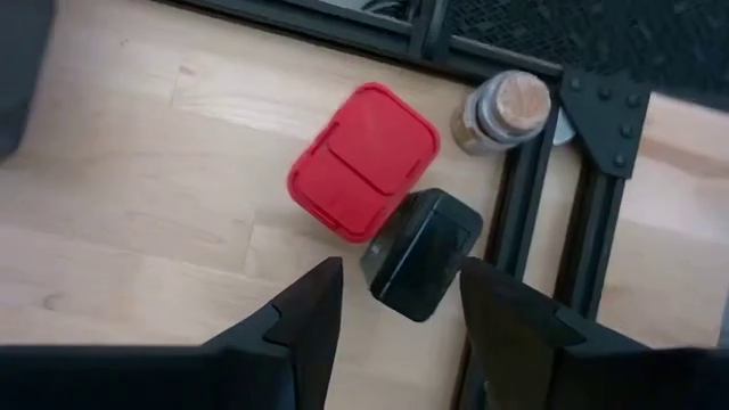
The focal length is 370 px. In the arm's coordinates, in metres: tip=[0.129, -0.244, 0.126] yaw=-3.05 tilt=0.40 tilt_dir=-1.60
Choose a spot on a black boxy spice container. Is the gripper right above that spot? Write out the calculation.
Black boxy spice container: at (424, 240)
Spot straight below the gripper: (382, 252)
Error right in the picture ~ 0.018 m
Error up in the picture ~ 0.005 m
Picture right, in the arm's axes = (cos(yaw), sin(yaw)) = (cos(-3.05), sin(-3.05)) = (-0.996, -0.091)
Picture up, in the arm's axes = (-sin(yaw), cos(yaw)) = (0.091, -0.996)
Move = error right * picture right + error up * picture up = 0.018 * (-0.996, -0.091) + 0.005 * (0.091, -0.996) = (-0.017, -0.007) m
New position = tip + move = (0.129, -0.244) + (-0.017, -0.007) = (0.112, -0.251) m
Length of the move = sqrt((-0.017)**2 + (-0.007)**2) = 0.018 m
Lined up (within 0.02 m)? 0.018 < 0.02, so yes
